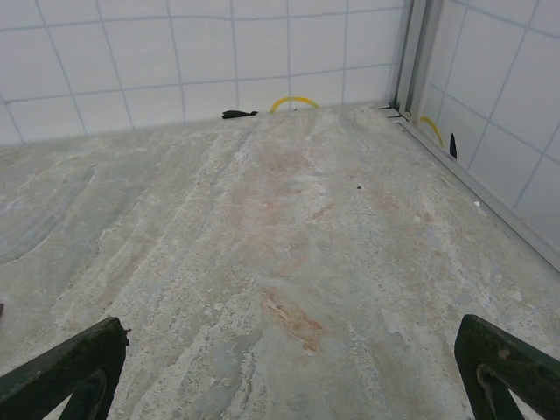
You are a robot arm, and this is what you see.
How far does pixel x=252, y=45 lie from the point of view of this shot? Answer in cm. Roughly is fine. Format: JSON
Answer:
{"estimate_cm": 43}
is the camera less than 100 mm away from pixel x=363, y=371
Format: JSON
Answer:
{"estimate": false}
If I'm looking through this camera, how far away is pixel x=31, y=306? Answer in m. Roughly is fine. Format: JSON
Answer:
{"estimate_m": 0.23}
